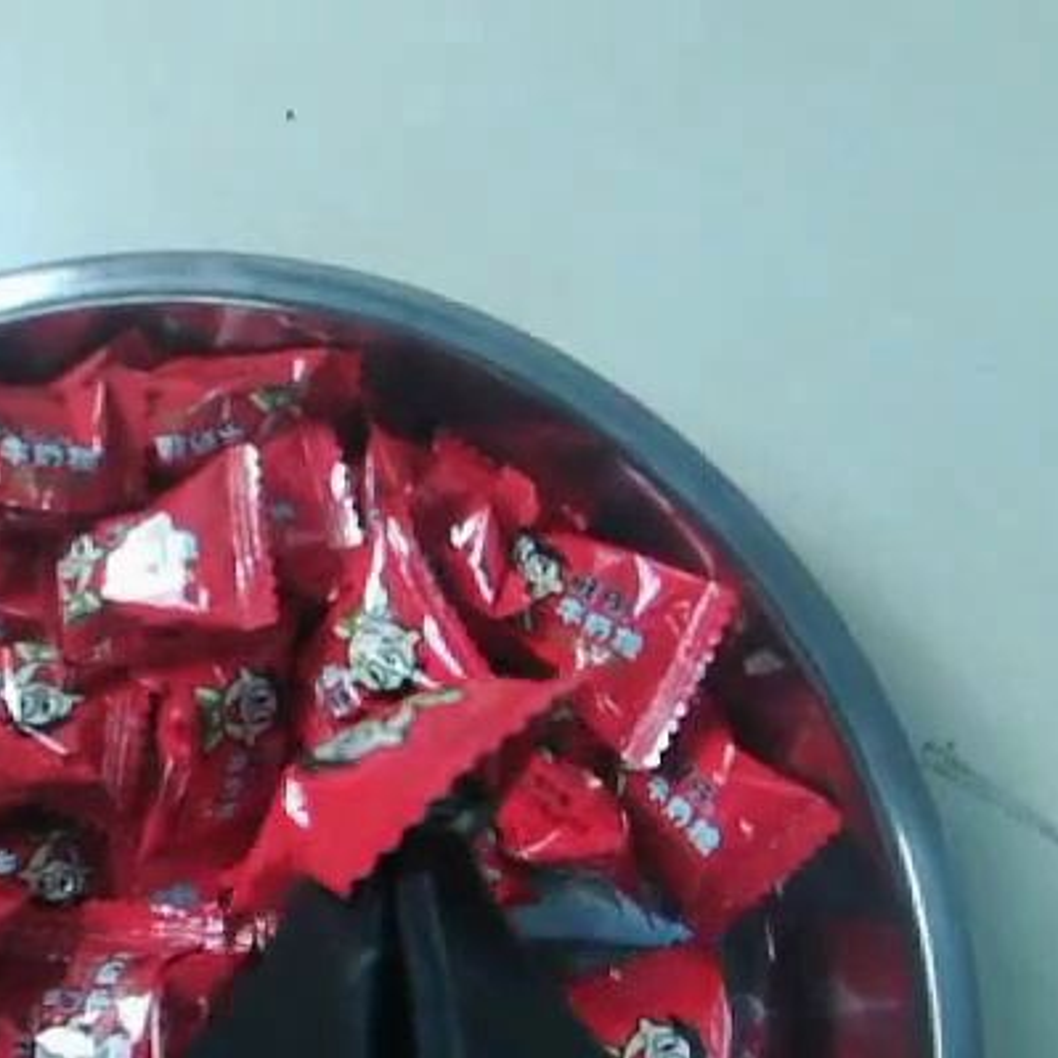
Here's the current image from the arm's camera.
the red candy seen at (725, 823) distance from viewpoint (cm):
20
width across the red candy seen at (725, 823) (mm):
24
